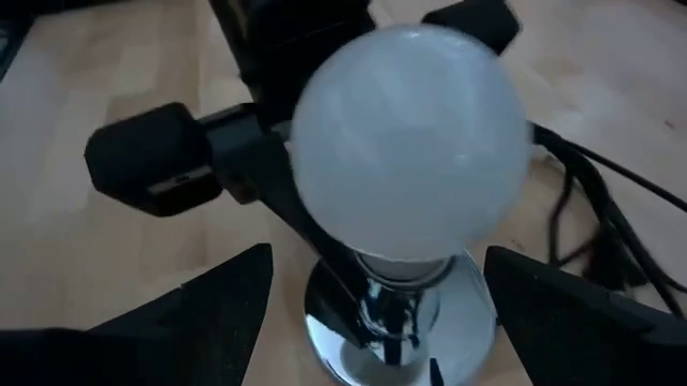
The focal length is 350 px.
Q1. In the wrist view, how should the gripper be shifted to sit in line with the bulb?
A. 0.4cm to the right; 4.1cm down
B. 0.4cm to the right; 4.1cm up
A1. B

